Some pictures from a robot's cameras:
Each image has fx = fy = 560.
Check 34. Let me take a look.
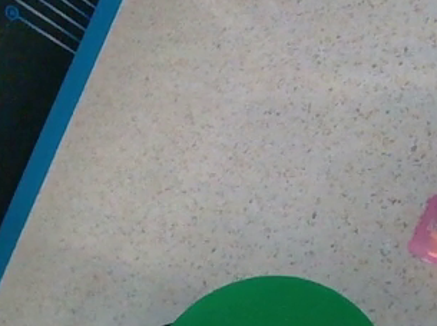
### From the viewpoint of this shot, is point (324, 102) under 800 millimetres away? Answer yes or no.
yes

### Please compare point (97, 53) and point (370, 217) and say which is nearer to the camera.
point (370, 217)

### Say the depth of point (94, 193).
about 605 millimetres

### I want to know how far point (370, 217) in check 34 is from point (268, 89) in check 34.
about 167 millimetres

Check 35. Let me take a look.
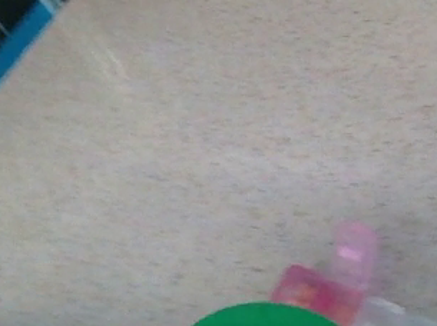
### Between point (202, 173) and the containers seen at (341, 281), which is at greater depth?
point (202, 173)

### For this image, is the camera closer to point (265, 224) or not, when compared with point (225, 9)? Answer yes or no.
yes

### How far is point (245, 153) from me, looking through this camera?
about 479 millimetres

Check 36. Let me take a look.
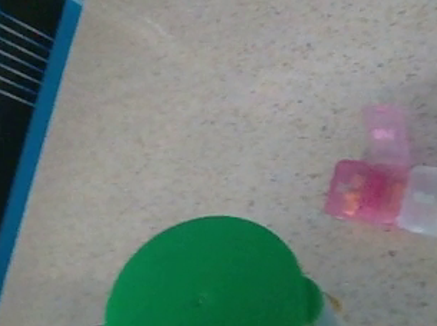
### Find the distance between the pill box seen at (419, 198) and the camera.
about 326 millimetres

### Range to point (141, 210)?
about 560 millimetres

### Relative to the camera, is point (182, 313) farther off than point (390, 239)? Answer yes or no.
no

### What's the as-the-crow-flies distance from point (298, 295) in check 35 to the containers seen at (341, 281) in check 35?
about 29 millimetres

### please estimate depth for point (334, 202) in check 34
about 397 millimetres

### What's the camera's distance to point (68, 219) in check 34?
about 616 millimetres

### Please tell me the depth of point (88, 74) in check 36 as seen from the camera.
about 742 millimetres

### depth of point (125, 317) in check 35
about 424 millimetres

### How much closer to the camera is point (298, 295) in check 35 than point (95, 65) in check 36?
387 millimetres

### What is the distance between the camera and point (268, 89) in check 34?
about 491 millimetres

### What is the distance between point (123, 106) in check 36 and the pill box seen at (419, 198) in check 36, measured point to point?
about 404 millimetres

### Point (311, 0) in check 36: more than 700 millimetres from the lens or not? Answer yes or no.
no

